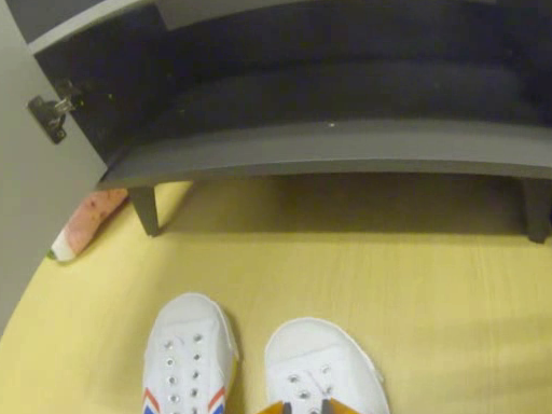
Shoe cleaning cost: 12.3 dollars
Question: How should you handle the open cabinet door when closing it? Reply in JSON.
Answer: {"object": "cabinet door", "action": "push it closed slowly along its hinge arc", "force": "gentle", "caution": "check that nothing is in the way and keep clear of feet and fingers"}

Question: What's the camera depth reading for the surface at (147, 391)?
Answer: 23.3cm

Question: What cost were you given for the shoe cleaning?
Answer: The shoe cleaning cost is 12.3 dollars.

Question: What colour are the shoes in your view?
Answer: The shoes are mostly white.

Question: How far into the scene is the surface at (195, 41), counting from the camera?
Answer: 55.7cm

Question: Less than 60cm from the camera: is that where the cabinet at (350, 161) is?
Answer: yes

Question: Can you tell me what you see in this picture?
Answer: I'm looking down at a pair of shoes on the floor in front of an open cabinet on short legs, with a long object lying near one of its legs.

Question: Which is farther out, the surface at (41, 329) or the surface at (65, 93)?
Answer: the surface at (41, 329)

